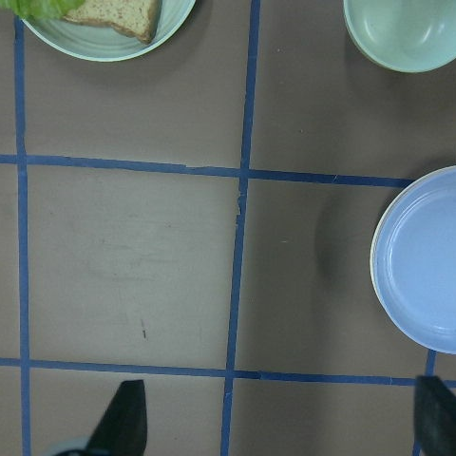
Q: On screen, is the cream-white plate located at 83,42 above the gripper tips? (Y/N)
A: Y.
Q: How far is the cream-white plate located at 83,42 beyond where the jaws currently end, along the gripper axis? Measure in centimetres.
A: 31.6 cm.
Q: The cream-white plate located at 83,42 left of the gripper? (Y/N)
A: Y.
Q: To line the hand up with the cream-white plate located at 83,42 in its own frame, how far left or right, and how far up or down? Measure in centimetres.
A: Left 17.8 cm and up 21.9 cm.
